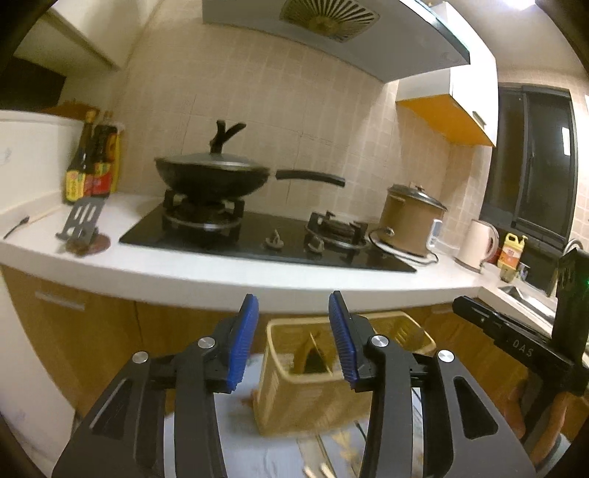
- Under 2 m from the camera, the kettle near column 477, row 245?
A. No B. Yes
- B
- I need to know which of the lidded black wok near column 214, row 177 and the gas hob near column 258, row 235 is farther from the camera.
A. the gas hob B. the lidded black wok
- A
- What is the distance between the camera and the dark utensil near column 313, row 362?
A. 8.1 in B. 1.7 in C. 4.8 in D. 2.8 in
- A
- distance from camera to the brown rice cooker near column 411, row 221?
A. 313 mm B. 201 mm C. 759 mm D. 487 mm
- C
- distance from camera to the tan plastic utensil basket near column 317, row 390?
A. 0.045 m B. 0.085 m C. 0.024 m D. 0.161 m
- D
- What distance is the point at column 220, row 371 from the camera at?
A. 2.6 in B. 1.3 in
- A
